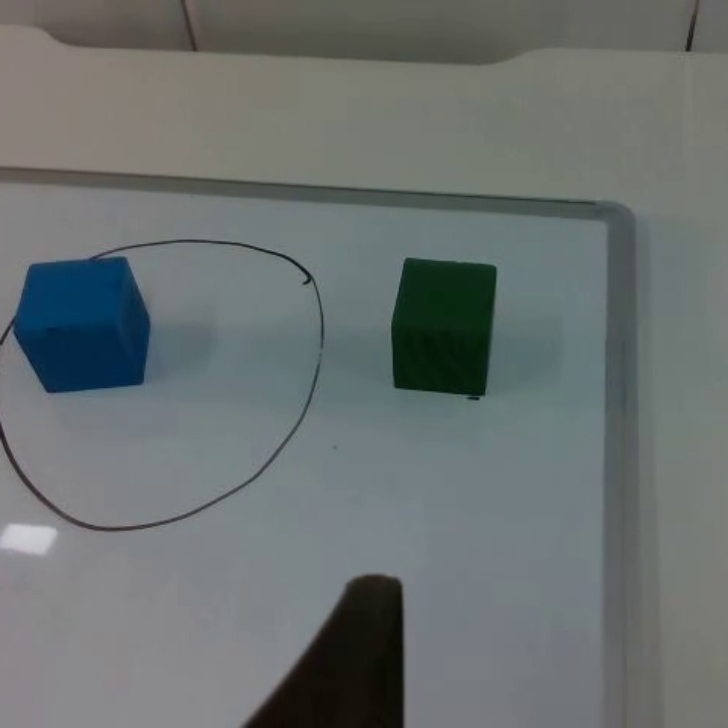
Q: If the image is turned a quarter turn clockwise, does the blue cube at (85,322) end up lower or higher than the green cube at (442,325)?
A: higher
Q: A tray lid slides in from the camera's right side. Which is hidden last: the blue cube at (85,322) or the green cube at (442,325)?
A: the blue cube
